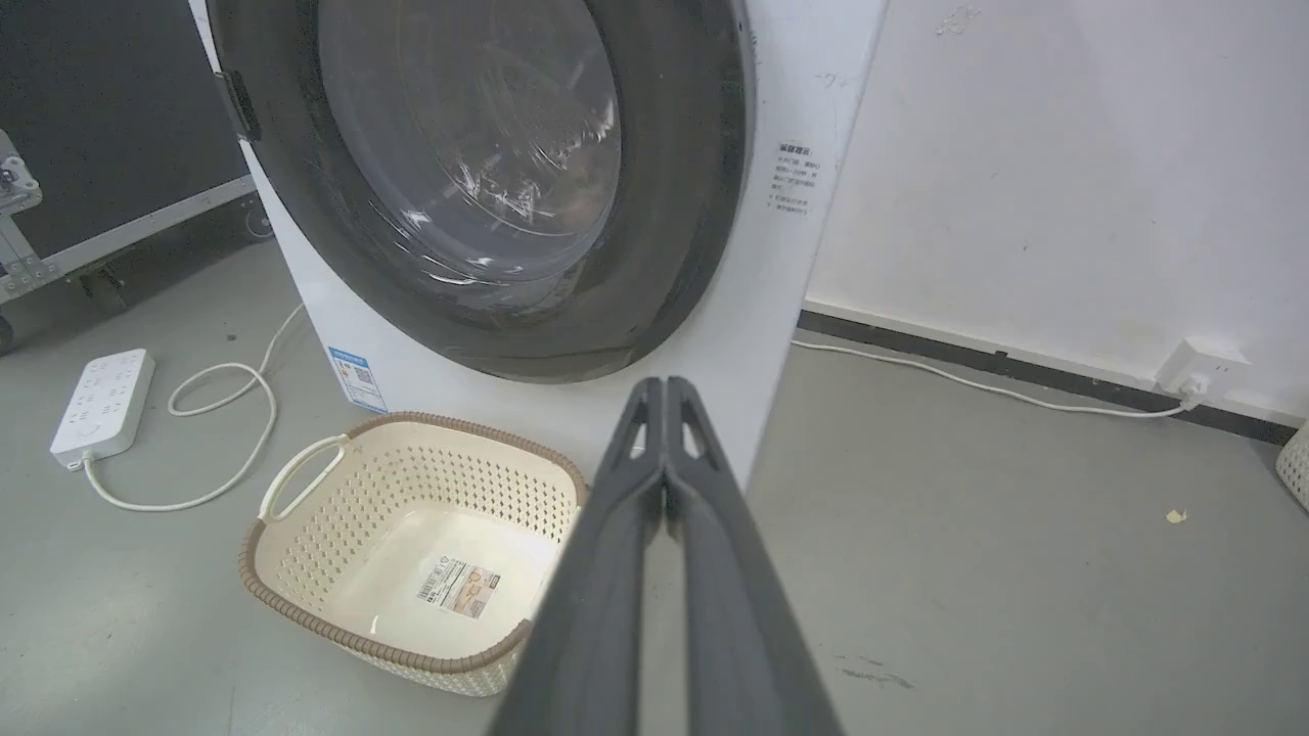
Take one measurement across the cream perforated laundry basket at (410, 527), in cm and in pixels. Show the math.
Actual span ≈ 25.8 cm
Edges: (359, 655), (454, 420)
Span in pixels = sqrt((454 - 359)^2 + (655 - 420)^2) = 253 px
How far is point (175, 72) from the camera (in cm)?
90.9
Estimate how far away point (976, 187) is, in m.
0.767
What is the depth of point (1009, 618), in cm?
58.8
